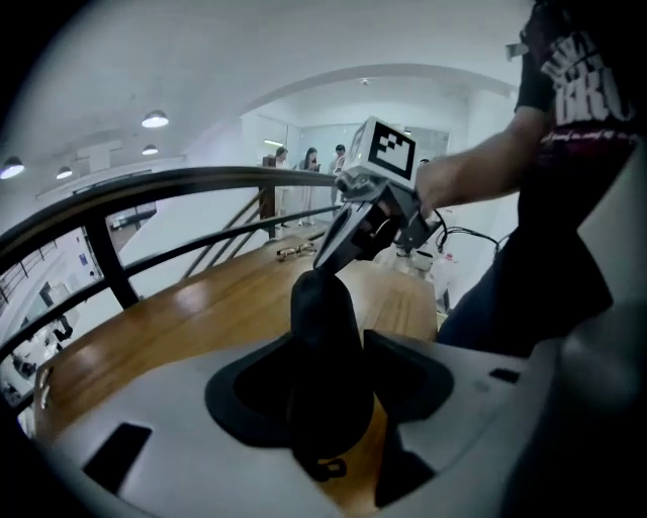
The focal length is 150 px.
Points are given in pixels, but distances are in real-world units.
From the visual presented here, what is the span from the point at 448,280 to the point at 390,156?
1754 mm

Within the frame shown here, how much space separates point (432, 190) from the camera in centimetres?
16.3

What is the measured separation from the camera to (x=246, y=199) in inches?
78.58

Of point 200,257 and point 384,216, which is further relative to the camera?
point 200,257

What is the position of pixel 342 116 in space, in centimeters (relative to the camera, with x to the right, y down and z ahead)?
(37.1, -315.3, 267.7)

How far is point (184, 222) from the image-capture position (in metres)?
1.383

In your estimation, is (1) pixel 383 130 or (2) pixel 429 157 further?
(2) pixel 429 157

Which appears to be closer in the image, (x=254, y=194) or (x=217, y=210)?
(x=217, y=210)

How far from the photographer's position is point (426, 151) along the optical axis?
7.682 ft

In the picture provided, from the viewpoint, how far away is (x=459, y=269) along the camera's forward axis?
4.058 ft

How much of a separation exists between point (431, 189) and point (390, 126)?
0.093 metres

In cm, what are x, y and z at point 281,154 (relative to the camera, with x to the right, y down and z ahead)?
(-85.9, -202.7, 258.6)

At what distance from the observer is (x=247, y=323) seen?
25.4cm

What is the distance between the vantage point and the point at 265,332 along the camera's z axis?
245 mm

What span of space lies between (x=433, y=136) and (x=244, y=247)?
157.42 inches

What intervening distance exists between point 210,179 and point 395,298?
0.622 meters

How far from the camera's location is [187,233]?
4.724 ft
